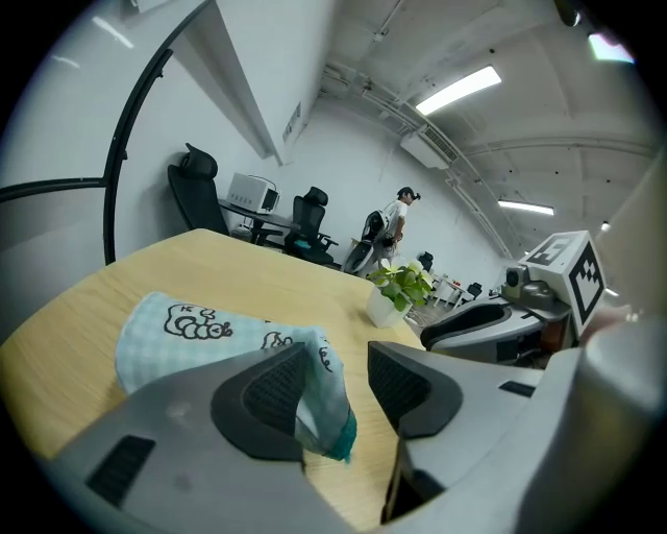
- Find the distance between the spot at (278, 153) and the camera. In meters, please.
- 1.811 m
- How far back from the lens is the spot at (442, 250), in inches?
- 146.3 in
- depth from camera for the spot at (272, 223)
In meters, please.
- 1.071 m
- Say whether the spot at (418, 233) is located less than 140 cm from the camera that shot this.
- Nope
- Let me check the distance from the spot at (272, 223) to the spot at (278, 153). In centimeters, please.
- 147.0 cm
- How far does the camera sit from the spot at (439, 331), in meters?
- 0.135 m
